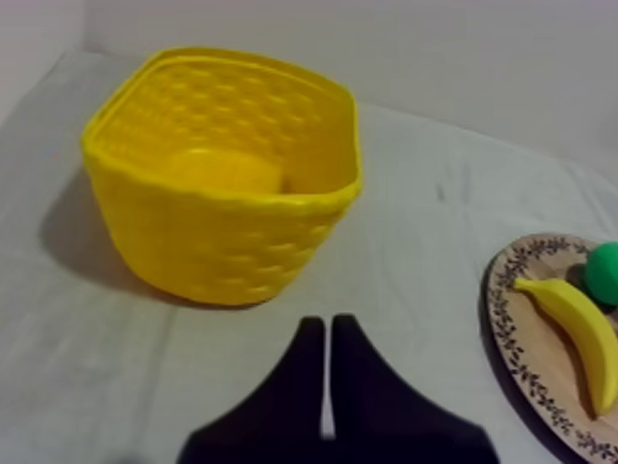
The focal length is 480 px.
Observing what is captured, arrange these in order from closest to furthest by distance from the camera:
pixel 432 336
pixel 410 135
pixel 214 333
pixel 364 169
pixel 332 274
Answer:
pixel 214 333
pixel 432 336
pixel 332 274
pixel 364 169
pixel 410 135

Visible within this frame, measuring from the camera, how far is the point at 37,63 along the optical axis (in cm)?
52.9

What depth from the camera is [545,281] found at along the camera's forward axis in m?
0.42

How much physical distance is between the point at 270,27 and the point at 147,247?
44.2 cm

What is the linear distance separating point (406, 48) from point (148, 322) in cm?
51.2

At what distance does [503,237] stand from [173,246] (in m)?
0.37

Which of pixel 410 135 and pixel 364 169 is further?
pixel 410 135

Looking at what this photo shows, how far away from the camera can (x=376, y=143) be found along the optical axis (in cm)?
59.7

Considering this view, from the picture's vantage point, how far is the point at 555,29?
58.2 centimetres

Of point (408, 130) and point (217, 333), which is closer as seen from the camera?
point (217, 333)

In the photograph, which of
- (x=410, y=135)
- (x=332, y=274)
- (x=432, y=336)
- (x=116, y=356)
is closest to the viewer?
(x=116, y=356)

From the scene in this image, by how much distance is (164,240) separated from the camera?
293 millimetres

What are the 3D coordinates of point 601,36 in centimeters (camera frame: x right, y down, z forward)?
(43.9, -29.7, 57.6)

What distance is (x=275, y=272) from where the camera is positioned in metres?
0.32

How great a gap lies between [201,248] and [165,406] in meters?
0.10

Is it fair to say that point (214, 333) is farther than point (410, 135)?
No

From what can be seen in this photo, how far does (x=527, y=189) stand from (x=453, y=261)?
0.765 feet

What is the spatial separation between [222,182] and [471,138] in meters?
0.41

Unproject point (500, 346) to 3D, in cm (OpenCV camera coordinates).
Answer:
(15.7, 9.4, 36.2)

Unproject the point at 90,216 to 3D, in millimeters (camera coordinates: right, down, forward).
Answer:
(-191, -14, 388)

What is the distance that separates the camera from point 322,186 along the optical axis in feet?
1.30

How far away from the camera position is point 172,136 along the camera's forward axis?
45.8cm

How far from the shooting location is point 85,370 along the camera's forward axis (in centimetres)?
28.1
